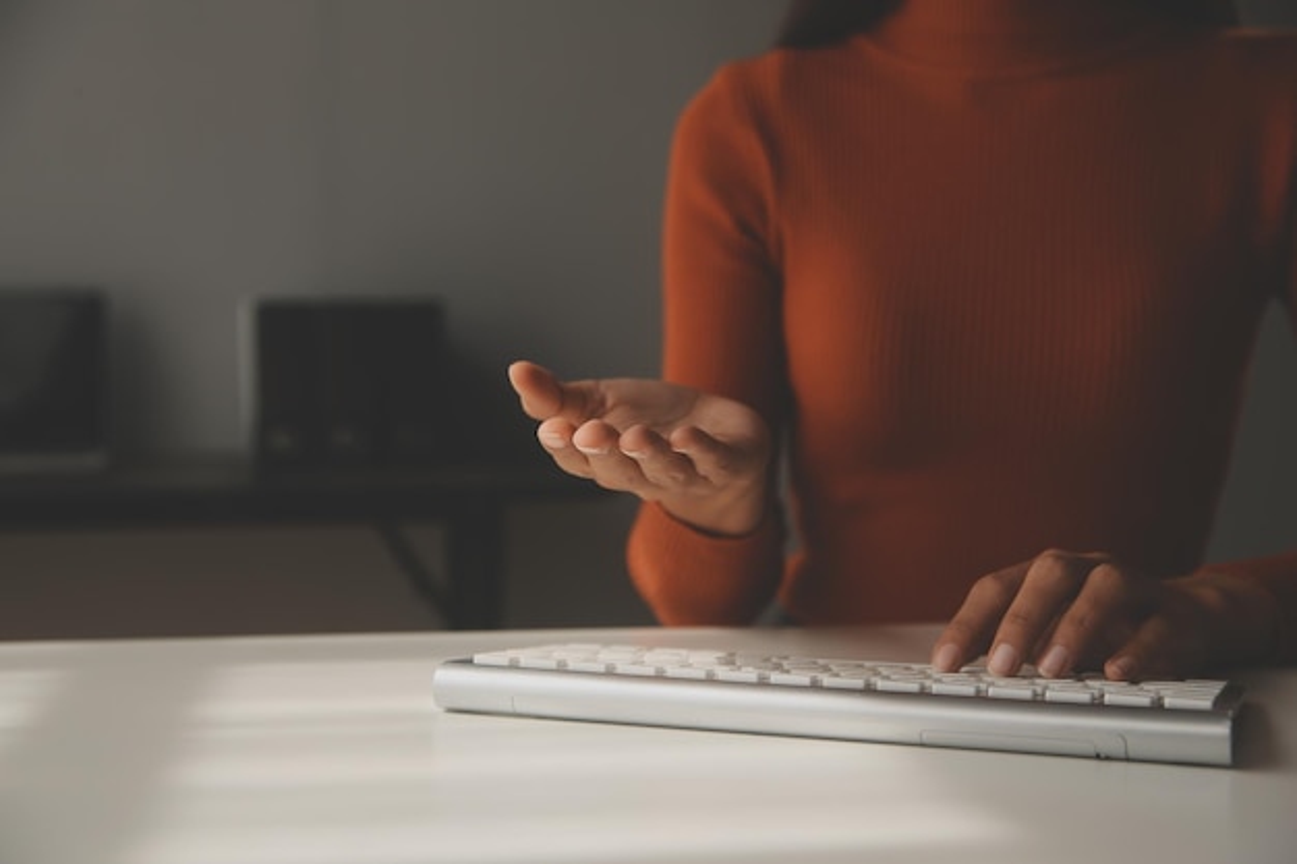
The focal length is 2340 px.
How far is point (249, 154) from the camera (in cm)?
264.8
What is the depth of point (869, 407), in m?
1.318
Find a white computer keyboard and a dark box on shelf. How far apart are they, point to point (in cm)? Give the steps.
White computer keyboard: at (850, 701), depth ≈ 84.0 cm
Dark box on shelf: at (349, 384), depth ≈ 242.7 cm
Difference across the image ≈ 41.1 cm
Depth difference = 242.7 - 84.0 = 158.7 cm
Total distance = sqrt(difference across the image^2 + depth difference^2) = sqrt(41.1^2 + 158.7^2) = 163.9 cm
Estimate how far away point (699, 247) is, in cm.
136.0
